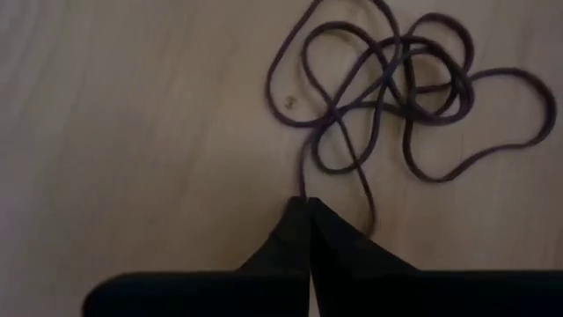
Question: I'd like the distance from the camera to pixel (x=262, y=233).
[A] 7.2 centimetres
[B] 10.7 centimetres
[C] 23.5 centimetres
[D] 15.8 centimetres
Answer: [B]

Question: Which is farther from the spot the photo was taken from, pixel (x=448, y=245) or pixel (x=119, y=257)?
[A] pixel (x=119, y=257)
[B] pixel (x=448, y=245)
Answer: [B]

Question: What's the depth of pixel (x=126, y=99) in this frame?
[A] 15.2 centimetres
[B] 22.4 centimetres
[C] 7.0 centimetres
[D] 10.3 centimetres
Answer: [D]

Question: How far into the scene is pixel (x=26, y=115), counting from the camera?
[A] 9.7 centimetres
[B] 5.6 centimetres
Answer: [A]

Question: Report the depth value at pixel (x=132, y=250).
[A] 9.9 centimetres
[B] 20.4 centimetres
[C] 14.2 centimetres
Answer: [A]

Question: Can you tell how far pixel (x=326, y=198) is from the camera?
[A] 24.6 centimetres
[B] 54.0 centimetres
[C] 11.2 centimetres
Answer: [C]

Question: Straight-line distance, pixel (x=119, y=257) to pixel (x=262, y=233)?
[A] 5.0 centimetres
[B] 2.4 centimetres
[C] 10.5 centimetres
[D] 1.2 centimetres
Answer: [A]

